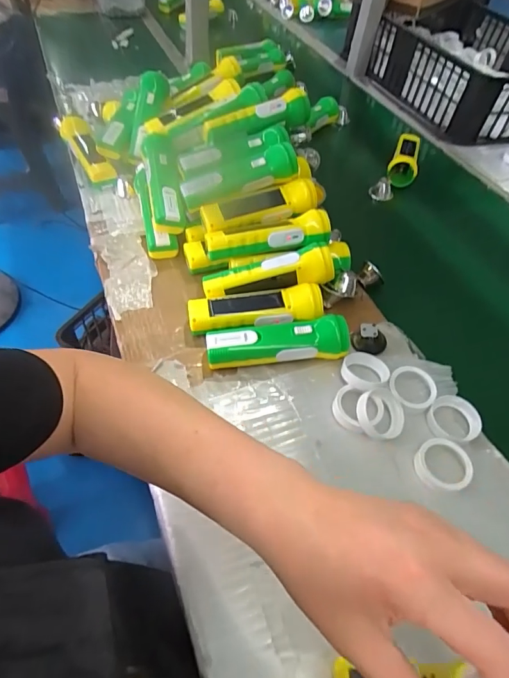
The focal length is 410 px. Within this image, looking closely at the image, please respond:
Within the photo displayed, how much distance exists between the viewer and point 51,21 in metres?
1.305

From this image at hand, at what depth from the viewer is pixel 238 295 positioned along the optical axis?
0.516 meters

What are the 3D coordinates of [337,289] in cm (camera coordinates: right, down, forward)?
(11.0, -6.5, 54.7)

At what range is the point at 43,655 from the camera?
0.190 meters

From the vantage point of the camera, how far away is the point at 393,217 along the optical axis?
1060 millimetres

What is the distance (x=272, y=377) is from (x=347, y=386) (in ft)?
0.278

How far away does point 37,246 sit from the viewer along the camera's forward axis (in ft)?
5.794

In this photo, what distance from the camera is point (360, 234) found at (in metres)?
1.109

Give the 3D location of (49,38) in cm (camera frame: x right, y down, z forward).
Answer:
(-67.6, -99.1, 135.9)

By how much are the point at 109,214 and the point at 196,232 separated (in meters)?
0.173

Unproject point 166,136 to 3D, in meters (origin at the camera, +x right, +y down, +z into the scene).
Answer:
(-0.136, -0.313, 0.638)

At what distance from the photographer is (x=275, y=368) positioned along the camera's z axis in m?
0.485

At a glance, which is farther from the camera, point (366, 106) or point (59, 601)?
point (366, 106)

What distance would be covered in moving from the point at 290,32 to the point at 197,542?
1.685m

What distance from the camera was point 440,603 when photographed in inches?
6.97

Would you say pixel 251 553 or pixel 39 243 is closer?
pixel 251 553

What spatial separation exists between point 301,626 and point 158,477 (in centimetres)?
17.7

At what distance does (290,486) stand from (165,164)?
514 millimetres

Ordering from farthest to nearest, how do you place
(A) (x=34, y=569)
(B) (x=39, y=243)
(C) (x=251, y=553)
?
(B) (x=39, y=243) → (C) (x=251, y=553) → (A) (x=34, y=569)

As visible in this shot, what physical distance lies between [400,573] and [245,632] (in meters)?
0.204

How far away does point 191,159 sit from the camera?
0.585 meters

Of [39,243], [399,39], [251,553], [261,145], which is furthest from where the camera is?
[39,243]

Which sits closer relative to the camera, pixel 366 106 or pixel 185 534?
pixel 185 534
